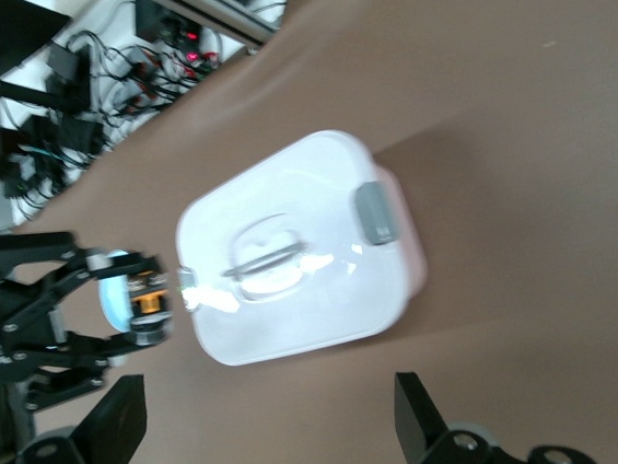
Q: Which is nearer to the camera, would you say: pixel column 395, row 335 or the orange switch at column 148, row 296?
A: The orange switch at column 148, row 296
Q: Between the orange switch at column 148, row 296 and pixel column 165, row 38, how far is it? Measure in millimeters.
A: 724 mm
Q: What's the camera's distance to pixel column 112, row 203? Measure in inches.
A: 39.6 in
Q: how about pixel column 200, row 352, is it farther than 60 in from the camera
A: No
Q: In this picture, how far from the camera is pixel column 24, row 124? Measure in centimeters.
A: 117.6 cm
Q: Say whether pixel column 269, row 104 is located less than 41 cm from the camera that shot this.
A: No
